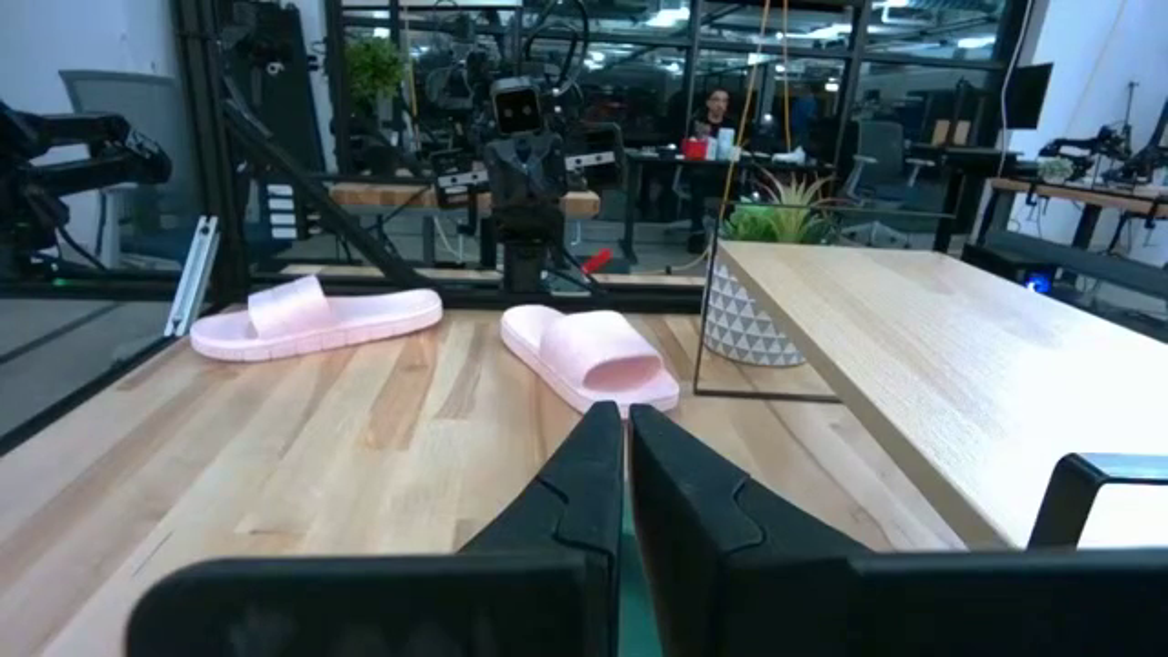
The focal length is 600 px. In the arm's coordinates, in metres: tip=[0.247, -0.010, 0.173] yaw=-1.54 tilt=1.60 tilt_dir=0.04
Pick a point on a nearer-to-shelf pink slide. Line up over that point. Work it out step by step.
Nearer-to-shelf pink slide: at (588, 356)
Spot straight below the gripper: below the picture
Gap right in the picture ≈ 0.001 m
Gap up in the picture ≈ 0.377 m
Picture right, in the arm's axes = (cos(yaw), sin(yaw)) = (cos(-1.54), sin(-1.54)) = (0.031, -1.000)
Picture up, in the arm's axes = (-sin(yaw), cos(yaw)) = (1.000, 0.031)
Move = gap right × picture right + gap up × picture up = 0.001 × (0.031, -1.000) + 0.377 × (1.000, 0.031) = (0.377, 0.011) m
New position = tip + move = (0.247, -0.010) + (0.377, 0.011) = (0.624, 0.001) m
Distance to move = √(0.377² + 0.011²) = 0.377 m
Lined up already (within 0.02 m)? 0.377 ≥ 0.02, so no
